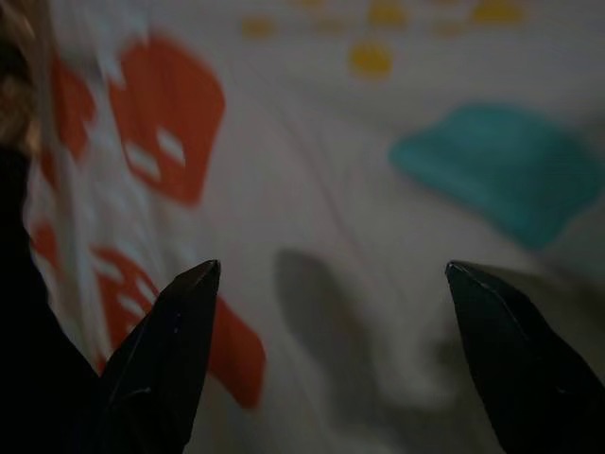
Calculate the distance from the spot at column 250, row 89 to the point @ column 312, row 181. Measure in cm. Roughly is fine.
5 centimetres
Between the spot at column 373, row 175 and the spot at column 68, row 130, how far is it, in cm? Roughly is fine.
21 centimetres
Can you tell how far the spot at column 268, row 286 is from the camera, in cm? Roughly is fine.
15 centimetres
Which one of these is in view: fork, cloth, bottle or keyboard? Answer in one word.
Cloth
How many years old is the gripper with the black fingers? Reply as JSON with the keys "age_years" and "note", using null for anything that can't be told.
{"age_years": null, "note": "The gripper's age can't be told from the photo."}
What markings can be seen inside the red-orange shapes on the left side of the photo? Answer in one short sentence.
They have small white patches inside them, a bit like windows.
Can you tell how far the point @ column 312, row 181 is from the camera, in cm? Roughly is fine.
14 centimetres
